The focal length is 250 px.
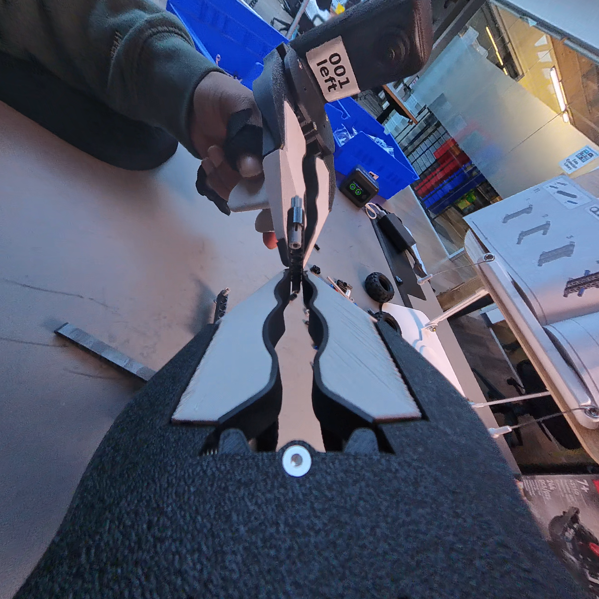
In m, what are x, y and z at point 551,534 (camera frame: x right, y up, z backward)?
(0.330, -0.307, -0.329)

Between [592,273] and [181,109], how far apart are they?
44.6cm

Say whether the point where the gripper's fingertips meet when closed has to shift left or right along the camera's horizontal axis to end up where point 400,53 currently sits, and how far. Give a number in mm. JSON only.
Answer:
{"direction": "right", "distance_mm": 66}

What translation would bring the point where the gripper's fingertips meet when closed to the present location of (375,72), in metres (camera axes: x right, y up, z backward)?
(0.054, 0.148, -0.027)

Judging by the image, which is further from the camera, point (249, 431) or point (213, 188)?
point (213, 188)

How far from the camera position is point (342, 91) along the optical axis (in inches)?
7.86

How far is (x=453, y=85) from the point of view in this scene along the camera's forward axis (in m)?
4.420

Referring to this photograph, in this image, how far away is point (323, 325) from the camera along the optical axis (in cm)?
9.7

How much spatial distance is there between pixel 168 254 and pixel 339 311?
0.201 meters

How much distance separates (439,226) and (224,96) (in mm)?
5153

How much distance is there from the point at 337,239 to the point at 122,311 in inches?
14.01

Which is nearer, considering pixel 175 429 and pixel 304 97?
pixel 175 429

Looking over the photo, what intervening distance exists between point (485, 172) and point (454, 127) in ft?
3.833

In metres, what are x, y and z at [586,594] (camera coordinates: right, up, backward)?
(0.326, -0.334, -0.285)

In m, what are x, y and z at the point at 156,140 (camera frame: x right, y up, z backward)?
(-0.158, 0.176, -0.278)

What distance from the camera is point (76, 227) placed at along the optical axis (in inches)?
7.90

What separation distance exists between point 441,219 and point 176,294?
5.717 metres

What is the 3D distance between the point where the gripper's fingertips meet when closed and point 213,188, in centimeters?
13.3

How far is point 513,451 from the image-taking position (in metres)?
2.001

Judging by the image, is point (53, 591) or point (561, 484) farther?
point (561, 484)

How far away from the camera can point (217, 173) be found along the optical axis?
0.206m

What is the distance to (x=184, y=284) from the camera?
23.3cm

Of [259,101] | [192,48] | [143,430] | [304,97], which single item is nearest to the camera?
[143,430]

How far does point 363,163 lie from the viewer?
62.9 cm

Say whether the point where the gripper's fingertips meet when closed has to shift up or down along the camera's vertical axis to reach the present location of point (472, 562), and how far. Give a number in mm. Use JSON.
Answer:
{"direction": "down", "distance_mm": 56}

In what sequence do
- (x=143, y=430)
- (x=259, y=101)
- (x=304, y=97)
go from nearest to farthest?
1. (x=143, y=430)
2. (x=259, y=101)
3. (x=304, y=97)

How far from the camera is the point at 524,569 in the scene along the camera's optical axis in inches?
1.55
